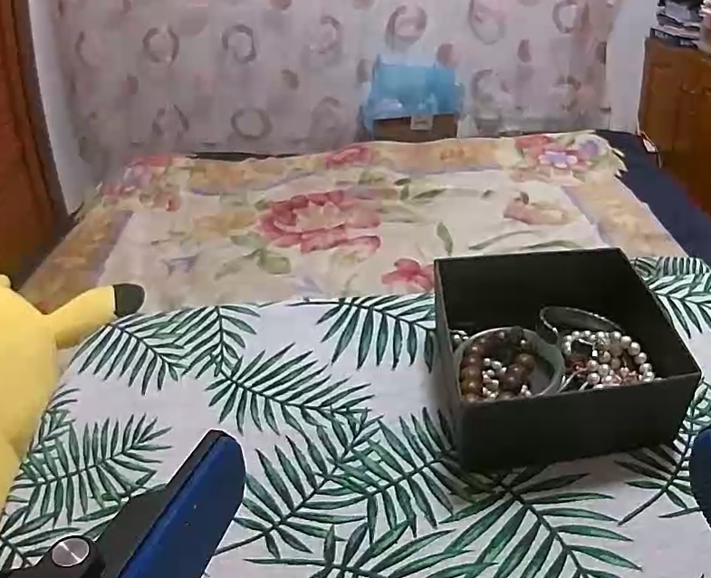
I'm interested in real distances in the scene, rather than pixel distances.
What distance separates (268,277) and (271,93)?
50.87 inches

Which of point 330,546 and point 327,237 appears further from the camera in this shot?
point 327,237

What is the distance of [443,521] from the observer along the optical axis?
26.1 centimetres

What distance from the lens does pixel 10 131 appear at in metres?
1.057

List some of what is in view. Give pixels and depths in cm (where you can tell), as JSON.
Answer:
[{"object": "black open box", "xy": [565, 421], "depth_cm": 25.7}, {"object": "floral bedspread", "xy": [334, 213], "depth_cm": 121.0}, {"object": "brown bead bracelet", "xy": [502, 367]}, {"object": "metal bangle", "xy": [574, 322]}, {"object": "palm-leaf cloth", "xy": [379, 566], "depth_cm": 24.4}]

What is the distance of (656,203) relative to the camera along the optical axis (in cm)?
113.8

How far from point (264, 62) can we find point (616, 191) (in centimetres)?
139.8

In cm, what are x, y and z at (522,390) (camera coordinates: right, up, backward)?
(9.3, -5.8, -30.3)

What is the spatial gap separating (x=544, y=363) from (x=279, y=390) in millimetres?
170

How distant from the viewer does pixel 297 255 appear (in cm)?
106.4

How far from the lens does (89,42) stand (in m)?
1.888

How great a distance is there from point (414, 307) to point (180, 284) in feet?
2.295

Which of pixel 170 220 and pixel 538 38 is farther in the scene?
pixel 538 38

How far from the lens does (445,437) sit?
30.6cm

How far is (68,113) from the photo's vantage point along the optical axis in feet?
6.711

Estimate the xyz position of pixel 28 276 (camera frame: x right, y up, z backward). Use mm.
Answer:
(-659, 20, -975)

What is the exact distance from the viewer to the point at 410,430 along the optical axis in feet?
1.028

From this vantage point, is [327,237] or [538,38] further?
[538,38]
